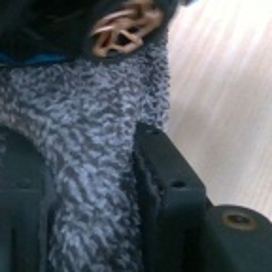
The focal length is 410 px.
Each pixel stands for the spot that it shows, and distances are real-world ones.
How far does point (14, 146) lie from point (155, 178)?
1.09 inches

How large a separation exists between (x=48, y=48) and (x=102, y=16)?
0.014 metres

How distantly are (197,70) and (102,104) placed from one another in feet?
0.415

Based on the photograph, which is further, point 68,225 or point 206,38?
point 206,38

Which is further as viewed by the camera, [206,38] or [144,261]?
[206,38]

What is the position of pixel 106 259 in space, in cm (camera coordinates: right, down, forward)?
(-0.5, 2.0, 6.7)

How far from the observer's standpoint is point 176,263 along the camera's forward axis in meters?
0.070

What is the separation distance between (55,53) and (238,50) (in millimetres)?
157

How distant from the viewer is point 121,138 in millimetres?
80

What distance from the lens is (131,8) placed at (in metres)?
0.086

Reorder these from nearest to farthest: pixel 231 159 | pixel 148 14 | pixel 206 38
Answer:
pixel 148 14 < pixel 231 159 < pixel 206 38

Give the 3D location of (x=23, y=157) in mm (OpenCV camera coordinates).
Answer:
(-21, 4, 73)

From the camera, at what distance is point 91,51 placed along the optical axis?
0.268ft

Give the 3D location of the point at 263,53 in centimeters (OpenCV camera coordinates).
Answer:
(6.1, -4.1, 22.2)

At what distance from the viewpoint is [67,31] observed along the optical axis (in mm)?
83

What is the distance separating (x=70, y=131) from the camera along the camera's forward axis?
0.074m

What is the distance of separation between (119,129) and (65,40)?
0.021m

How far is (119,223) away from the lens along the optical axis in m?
0.070

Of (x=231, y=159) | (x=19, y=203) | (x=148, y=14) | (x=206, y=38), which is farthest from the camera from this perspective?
(x=206, y=38)

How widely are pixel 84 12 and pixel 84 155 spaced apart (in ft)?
0.096

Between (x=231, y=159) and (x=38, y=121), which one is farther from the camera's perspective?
(x=231, y=159)

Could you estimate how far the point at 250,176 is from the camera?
0.585 feet

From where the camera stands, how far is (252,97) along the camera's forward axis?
0.666ft
